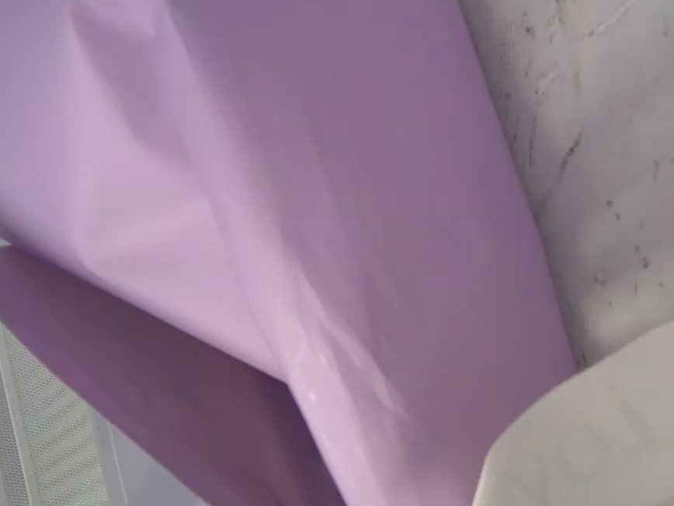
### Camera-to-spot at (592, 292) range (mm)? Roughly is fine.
135 mm

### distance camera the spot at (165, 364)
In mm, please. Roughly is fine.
138 mm

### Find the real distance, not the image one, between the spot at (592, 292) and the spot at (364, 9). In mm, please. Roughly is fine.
89 mm

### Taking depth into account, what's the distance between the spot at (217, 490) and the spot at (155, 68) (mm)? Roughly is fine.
84 mm

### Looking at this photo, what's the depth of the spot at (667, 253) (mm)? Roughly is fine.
113 mm

